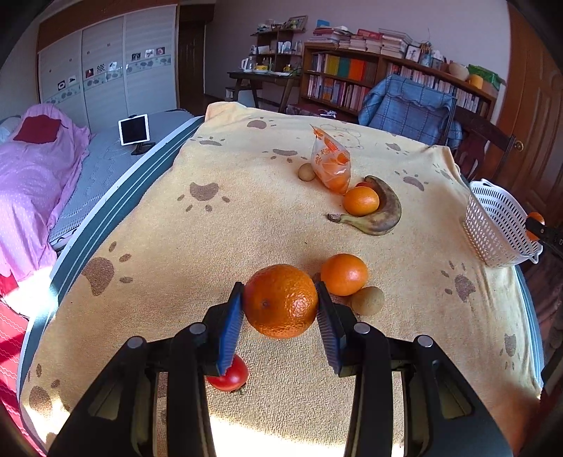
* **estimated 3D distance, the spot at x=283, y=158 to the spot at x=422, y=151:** 41.1 cm
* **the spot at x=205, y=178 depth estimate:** 29.3 cm
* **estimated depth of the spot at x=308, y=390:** 12.8 cm
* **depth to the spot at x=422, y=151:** 46.1 cm
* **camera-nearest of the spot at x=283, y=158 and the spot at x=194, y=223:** the spot at x=194, y=223
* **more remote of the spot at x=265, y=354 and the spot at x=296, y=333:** the spot at x=265, y=354
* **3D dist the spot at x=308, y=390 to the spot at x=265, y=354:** 4.4 cm
